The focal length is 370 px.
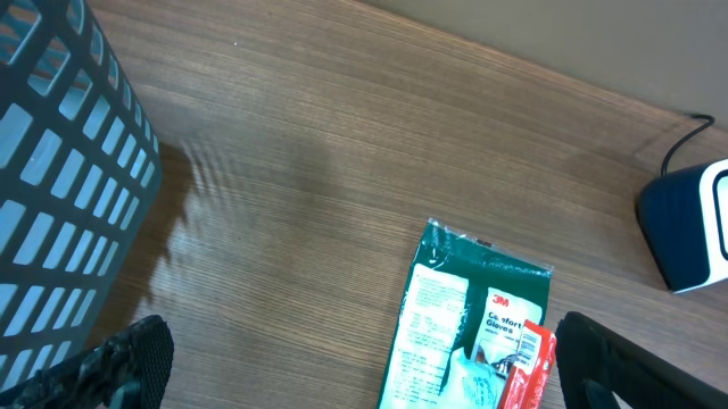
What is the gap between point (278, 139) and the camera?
1.235 ft

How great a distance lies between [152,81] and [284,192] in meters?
0.18

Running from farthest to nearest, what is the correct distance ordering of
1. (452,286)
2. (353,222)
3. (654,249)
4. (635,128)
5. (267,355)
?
(635,128) > (654,249) > (353,222) > (452,286) > (267,355)

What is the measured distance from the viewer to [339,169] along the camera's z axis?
0.38m

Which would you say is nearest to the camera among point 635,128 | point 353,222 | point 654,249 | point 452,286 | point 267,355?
point 267,355

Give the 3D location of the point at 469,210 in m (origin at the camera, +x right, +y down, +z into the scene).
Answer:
(0.108, 0.006, 0.381)

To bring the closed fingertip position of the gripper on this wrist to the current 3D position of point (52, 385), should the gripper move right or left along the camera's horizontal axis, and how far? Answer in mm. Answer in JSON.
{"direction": "left", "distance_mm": 52}

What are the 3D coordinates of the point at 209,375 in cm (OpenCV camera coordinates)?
(-12.8, 14.2, 30.4)

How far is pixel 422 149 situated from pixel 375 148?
5.1cm

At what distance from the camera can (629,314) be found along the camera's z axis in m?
0.37

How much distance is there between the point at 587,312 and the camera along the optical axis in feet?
1.20

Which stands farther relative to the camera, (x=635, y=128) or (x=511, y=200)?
(x=635, y=128)

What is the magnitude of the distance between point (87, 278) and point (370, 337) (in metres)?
0.22

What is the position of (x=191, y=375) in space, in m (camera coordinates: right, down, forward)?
(-0.143, 0.141, 0.303)

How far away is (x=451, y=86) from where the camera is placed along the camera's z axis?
0.42 metres

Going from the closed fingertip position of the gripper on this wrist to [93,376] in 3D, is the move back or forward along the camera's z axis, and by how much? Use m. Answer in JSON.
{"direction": "back", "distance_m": 0.029}

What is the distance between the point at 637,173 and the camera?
424 mm

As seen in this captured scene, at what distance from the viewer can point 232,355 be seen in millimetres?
311

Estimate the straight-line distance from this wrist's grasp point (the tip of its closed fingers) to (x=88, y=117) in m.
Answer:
0.20

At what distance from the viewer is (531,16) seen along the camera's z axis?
15.63 inches

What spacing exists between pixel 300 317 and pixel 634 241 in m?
0.36

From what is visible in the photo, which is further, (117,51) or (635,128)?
(635,128)

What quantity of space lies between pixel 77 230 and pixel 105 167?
0.137 feet

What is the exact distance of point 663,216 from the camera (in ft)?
1.21

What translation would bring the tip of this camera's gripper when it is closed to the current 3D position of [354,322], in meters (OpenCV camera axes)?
(-0.008, 0.072, 0.239)

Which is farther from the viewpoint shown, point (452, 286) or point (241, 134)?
point (241, 134)

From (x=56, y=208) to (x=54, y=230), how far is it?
1.3cm
